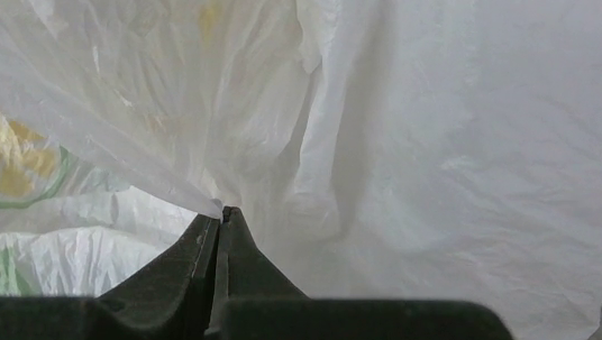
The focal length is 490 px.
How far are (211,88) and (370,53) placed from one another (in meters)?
0.071

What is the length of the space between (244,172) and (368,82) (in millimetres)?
67

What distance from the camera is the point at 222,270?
9.2 cm

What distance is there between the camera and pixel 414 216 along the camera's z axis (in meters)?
0.225

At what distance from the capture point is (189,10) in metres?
0.212

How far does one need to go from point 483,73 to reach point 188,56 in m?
0.125

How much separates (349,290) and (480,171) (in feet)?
0.256

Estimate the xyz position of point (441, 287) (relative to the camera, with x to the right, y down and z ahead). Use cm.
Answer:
(6.3, 5.3, 23.1)

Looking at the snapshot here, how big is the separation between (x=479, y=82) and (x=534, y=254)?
3.01 inches

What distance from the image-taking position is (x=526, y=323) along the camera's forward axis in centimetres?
22.8

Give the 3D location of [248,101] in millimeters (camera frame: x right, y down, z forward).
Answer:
(-24, -31, 216)

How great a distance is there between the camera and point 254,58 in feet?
0.705

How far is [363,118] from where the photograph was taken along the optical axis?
0.221m

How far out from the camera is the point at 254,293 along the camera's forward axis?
80 mm

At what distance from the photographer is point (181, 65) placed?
21.3cm

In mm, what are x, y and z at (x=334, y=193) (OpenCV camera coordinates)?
(14, 10, 218)

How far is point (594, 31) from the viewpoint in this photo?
196 mm

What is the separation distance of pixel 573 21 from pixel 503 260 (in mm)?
100
